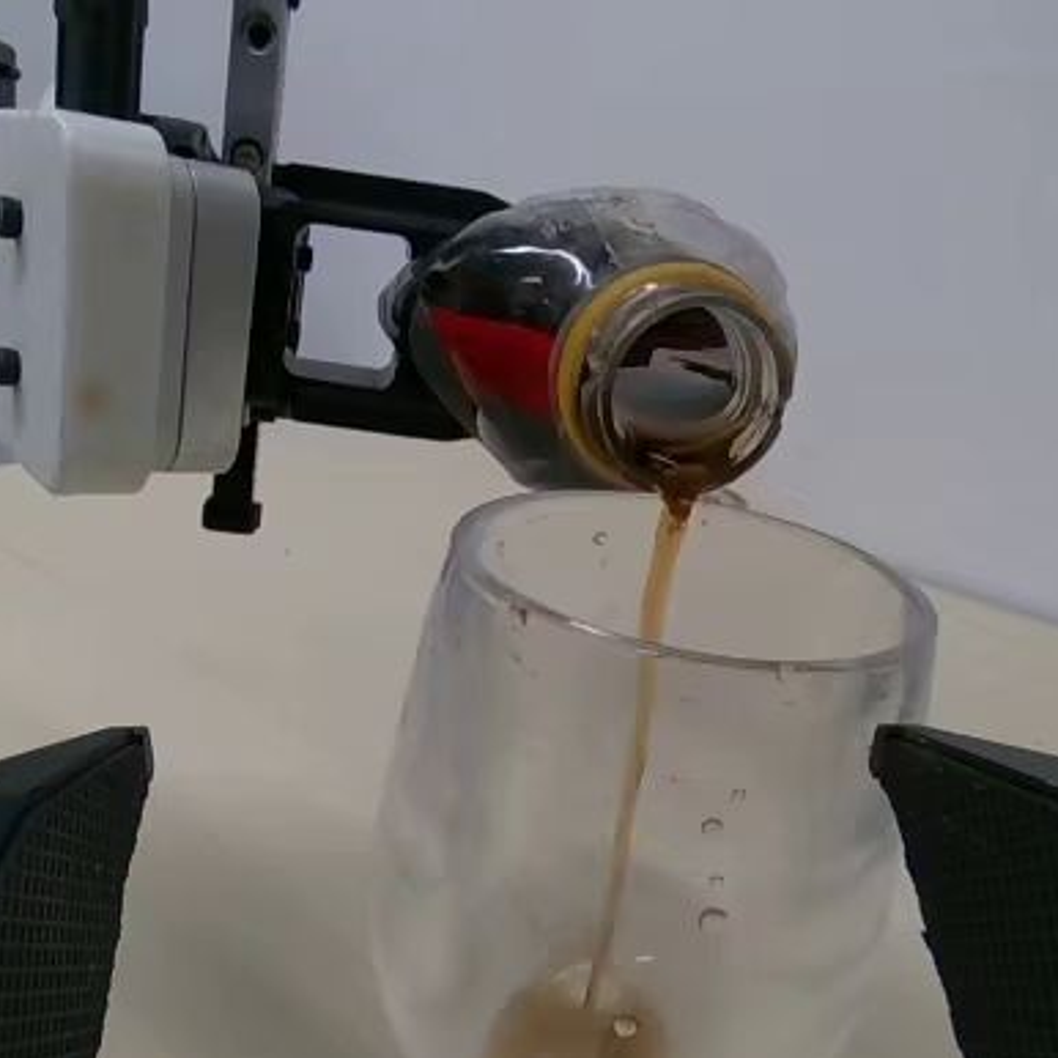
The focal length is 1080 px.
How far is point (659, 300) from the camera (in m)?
0.13
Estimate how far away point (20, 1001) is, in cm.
6.9
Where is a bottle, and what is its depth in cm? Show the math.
Location: (601, 335)
Edges: (574, 485), (602, 190)
Apparent size = √((602 − 574)² + (485 − 190)²) = 296 px
Physical size ≈ 4.0 cm
Depth = focal length × physical size ÷ apparent size = 1080 × 4.0 ÷ 296 = 14.6 cm
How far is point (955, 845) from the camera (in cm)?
8.9
